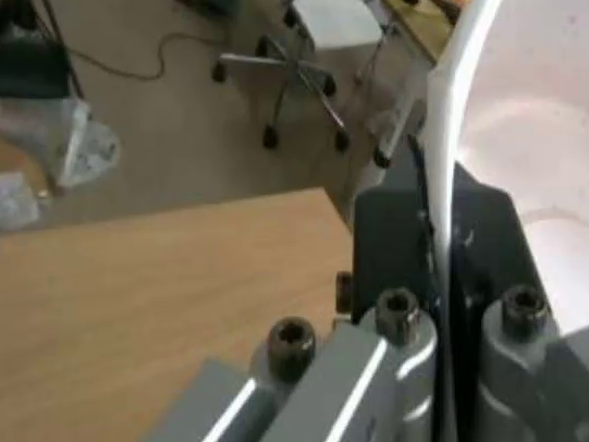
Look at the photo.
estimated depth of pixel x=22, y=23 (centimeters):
198
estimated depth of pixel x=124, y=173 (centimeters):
196
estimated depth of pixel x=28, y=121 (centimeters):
178
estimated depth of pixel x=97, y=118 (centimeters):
207
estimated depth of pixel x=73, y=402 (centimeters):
53
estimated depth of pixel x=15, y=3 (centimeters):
198
